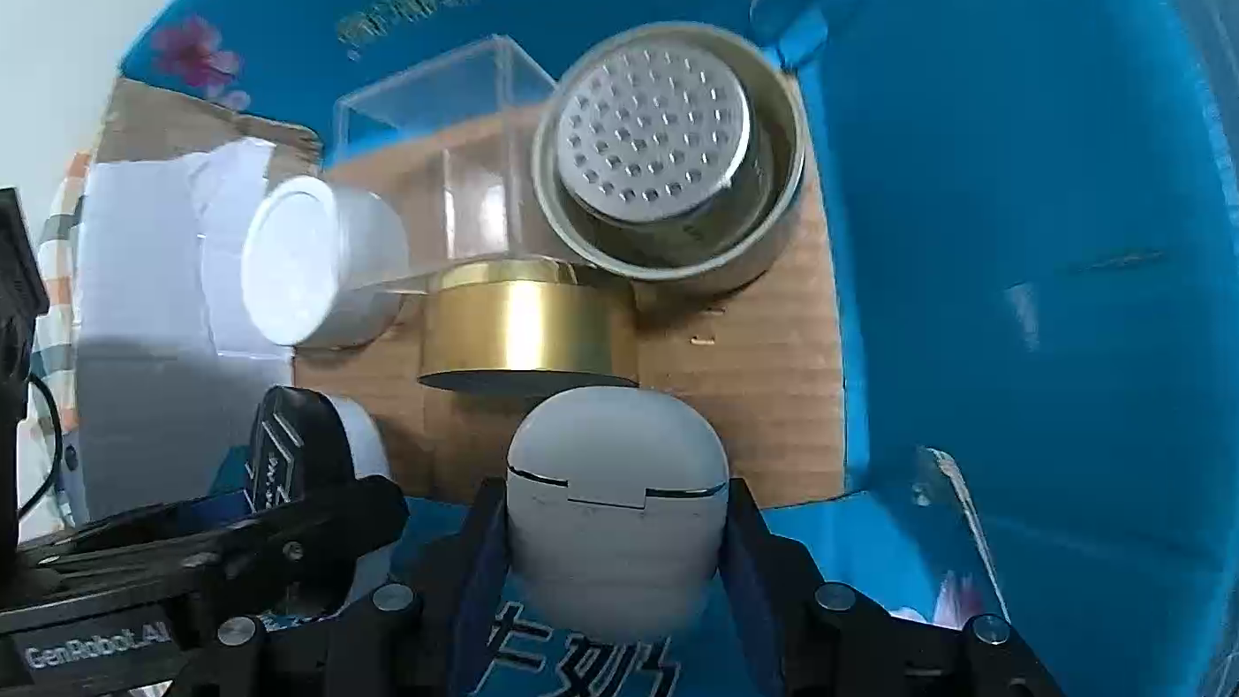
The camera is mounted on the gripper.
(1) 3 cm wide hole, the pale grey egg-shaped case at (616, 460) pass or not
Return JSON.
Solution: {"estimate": false}
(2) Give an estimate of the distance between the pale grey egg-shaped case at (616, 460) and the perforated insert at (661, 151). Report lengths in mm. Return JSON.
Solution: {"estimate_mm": 62}
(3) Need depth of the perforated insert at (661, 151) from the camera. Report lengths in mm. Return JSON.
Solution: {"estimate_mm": 106}
